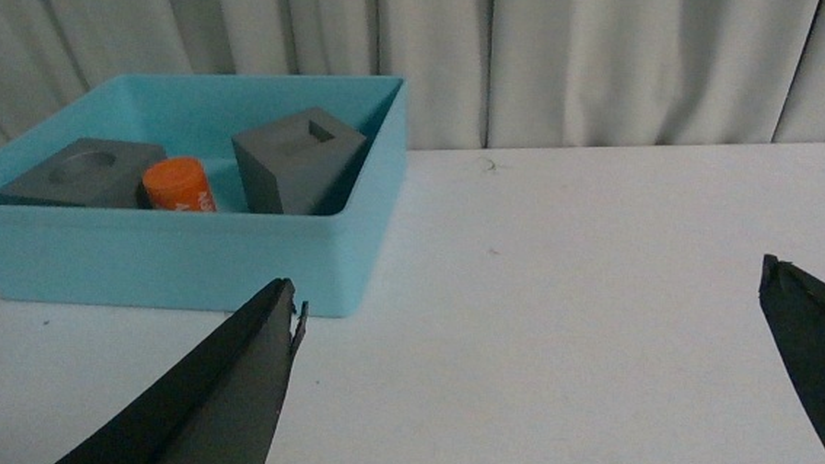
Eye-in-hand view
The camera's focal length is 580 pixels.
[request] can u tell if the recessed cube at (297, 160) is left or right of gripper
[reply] left
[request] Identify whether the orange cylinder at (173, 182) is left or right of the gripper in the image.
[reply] left
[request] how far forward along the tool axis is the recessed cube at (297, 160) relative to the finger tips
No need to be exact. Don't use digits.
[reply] thirty-four centimetres
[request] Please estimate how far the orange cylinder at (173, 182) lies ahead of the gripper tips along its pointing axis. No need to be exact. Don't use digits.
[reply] thirty-one centimetres
